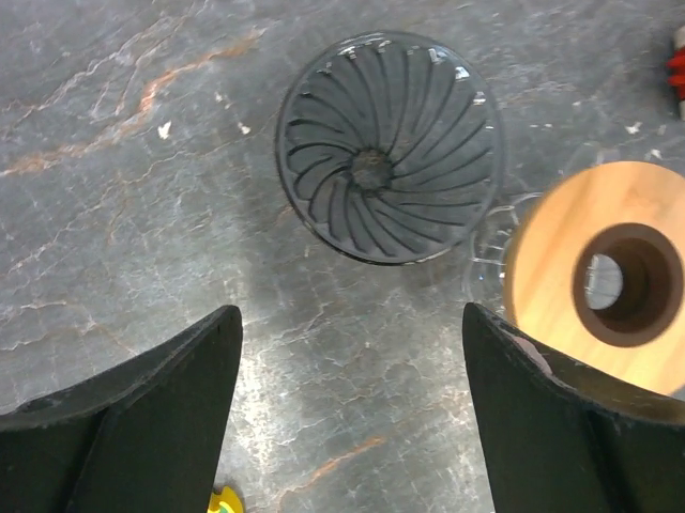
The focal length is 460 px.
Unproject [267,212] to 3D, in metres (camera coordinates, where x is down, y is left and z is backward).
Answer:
(-0.028, 0.047, -0.292)

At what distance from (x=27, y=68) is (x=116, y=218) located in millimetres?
100

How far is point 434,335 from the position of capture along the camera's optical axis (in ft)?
1.007

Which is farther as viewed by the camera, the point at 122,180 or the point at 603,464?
the point at 122,180

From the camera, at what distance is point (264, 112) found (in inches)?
11.41

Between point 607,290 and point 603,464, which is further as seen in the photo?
point 607,290

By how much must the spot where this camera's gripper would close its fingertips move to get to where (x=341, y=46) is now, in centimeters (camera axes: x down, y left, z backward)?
(-11.7, 0.3, -6.5)

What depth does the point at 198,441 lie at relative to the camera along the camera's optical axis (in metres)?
0.109

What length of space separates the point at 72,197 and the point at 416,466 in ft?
0.909

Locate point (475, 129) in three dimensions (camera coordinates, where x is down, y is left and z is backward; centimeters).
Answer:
(-6.3, -6.7, -22.9)

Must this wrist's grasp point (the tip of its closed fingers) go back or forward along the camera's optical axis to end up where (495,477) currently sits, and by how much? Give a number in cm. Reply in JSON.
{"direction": "back", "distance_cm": 3.5}

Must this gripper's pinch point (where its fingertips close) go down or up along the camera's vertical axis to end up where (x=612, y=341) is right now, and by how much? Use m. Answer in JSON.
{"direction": "down", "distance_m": 0.022}

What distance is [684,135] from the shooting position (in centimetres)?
32.3

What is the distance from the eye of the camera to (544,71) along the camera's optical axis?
1.014ft

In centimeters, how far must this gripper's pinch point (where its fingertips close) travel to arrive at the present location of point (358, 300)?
15.2

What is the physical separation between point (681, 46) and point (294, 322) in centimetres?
32.4

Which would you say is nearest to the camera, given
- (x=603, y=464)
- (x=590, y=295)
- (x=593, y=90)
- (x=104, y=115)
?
(x=603, y=464)

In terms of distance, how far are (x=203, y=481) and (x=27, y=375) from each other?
9.00 inches

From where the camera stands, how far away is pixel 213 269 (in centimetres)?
29.0

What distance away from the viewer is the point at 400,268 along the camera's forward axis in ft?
0.993

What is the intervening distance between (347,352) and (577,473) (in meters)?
0.233

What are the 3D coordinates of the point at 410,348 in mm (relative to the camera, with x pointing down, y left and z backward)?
(61, -45, -305)

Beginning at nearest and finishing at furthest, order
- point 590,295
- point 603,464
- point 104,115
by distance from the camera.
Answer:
1. point 603,464
2. point 590,295
3. point 104,115

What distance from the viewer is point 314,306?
0.297m

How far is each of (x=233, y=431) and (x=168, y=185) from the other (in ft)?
0.522

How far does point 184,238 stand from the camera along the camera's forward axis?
28.7 centimetres

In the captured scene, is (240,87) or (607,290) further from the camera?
(240,87)
